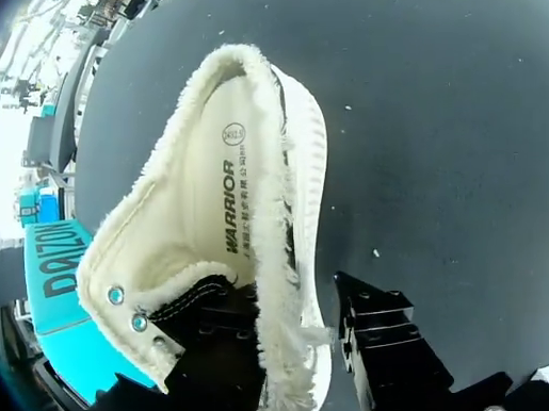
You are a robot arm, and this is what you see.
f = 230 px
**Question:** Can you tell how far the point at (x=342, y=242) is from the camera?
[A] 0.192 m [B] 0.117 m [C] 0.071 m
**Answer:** [B]

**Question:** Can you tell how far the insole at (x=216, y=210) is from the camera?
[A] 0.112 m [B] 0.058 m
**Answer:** [A]

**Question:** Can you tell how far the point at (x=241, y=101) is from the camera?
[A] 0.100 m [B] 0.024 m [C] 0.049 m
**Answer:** [A]

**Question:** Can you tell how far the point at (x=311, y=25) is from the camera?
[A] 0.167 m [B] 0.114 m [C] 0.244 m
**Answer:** [B]

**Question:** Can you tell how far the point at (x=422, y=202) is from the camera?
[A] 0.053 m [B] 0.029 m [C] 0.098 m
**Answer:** [C]

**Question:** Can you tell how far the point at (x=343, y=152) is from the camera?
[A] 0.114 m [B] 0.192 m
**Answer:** [A]

